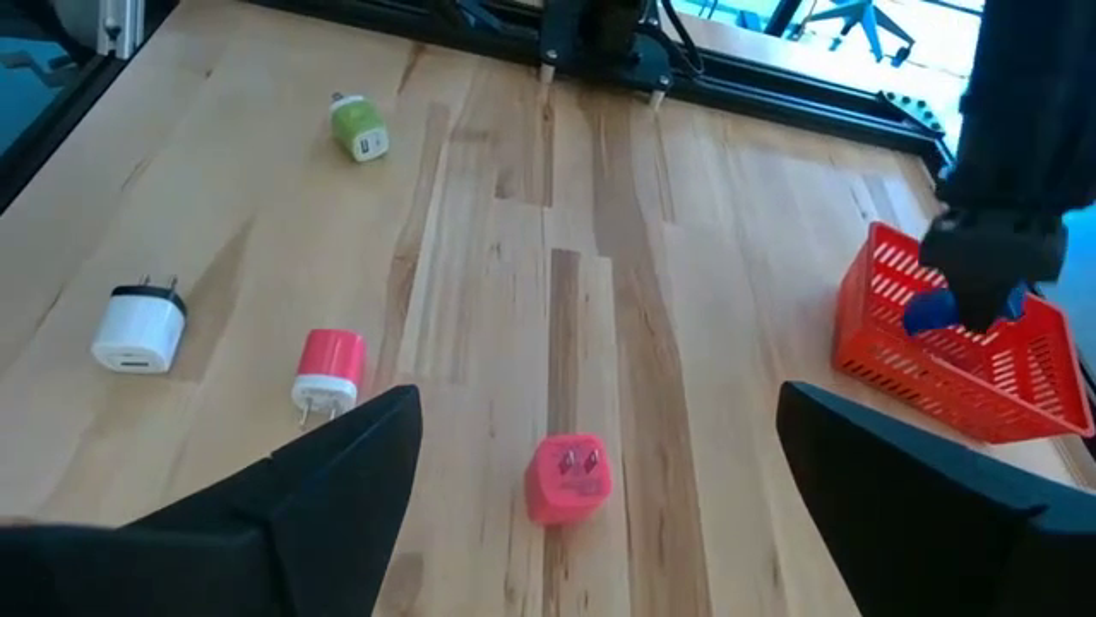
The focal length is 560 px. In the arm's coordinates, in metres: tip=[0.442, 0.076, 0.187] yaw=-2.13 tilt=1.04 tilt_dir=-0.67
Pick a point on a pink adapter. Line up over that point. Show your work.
Pink adapter: pixel (569, 475)
Where the gripper would land: (504, 603)
Error right in the picture ≈ 0.023 m
Error up in the picture ≈ 0.048 m
Picture right, in the arm's axes = (cos(yaw), sin(yaw)) = (cos(-2.13), sin(-2.13)) = (-0.531, -0.848)
Picture up, in the arm's axes = (-sin(yaw), cos(yaw)) = (0.848, -0.531)
Move = error right · picture right + error up · picture up = 0.023 · (-0.531, -0.848) + 0.048 · (0.848, -0.531) = (0.028, -0.045) m
Goal = tip + move = (0.442, 0.076) + (0.028, -0.045) = (0.470, 0.031) m
Length of the move = √(0.028² + (-0.045)²) = 0.053 m
Lined up before the move (within 0.02 m)? 0.053 ≥ 0.02, so no
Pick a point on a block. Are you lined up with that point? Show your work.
Block: pixel (947, 312)
Where the gripper would land: (504, 603)
Error right in the picture ≈ 0.278 m
Error up in the picture ≈ 0.174 m
Picture right, in the arm's axes = (cos(yaw), sin(yaw)) = (cos(-2.13), sin(-2.13)) = (-0.531, -0.848)
Picture up, in the arm's axes = (-sin(yaw), cos(yaw)) = (0.848, -0.531)
Move = error right · picture right + error up · picture up = 0.278 · (-0.531, -0.848) + 0.174 · (0.848, -0.531) = (0.000, -0.328) m
Goal = tip + move = (0.442, 0.076) + (0.000, -0.328) = (0.442, -0.252) m
Length of the move = √(0.000² + (-0.328)²) = 0.328 m
Lined up (within 0.02 m)? 0.328 ≥ 0.02, so no
